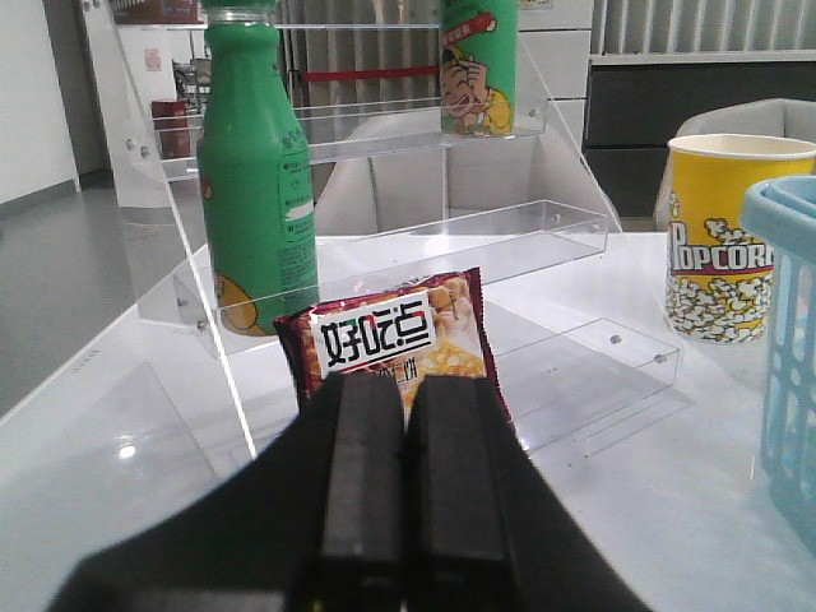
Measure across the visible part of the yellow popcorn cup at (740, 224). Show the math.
Real size: about 19.7 cm
Endpoints: (739, 342), (741, 134)
Apparent size = sqrt((741 - 739)^2 + (342 - 134)^2) = 208 px
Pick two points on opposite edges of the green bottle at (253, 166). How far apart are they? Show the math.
Real size: about 6.4 cm
Endpoints: (198, 171), (310, 162)
Apparent size = sqrt((310 - 198)^2 + (171 - 162)^2) = 112 px
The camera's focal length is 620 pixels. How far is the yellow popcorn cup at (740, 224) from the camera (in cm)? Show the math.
Depth = focal length * real size / apparent size = 620 * 19.7 / 208 = 58.7 cm
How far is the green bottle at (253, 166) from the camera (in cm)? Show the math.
Depth = focal length * real size / apparent size = 620 * 6.4 / 112 = 35.4 cm
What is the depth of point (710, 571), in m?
0.336
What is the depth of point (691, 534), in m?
0.361
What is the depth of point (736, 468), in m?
0.417
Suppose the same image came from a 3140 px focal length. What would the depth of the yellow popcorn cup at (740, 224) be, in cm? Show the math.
Depth = focal length * real size / apparent size = 3140 * 19.7 / 208 = 297.4 cm
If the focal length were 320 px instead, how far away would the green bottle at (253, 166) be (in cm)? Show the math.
Depth = focal length * real size / apparent size = 320 * 6.4 / 112 = 18.3 cm
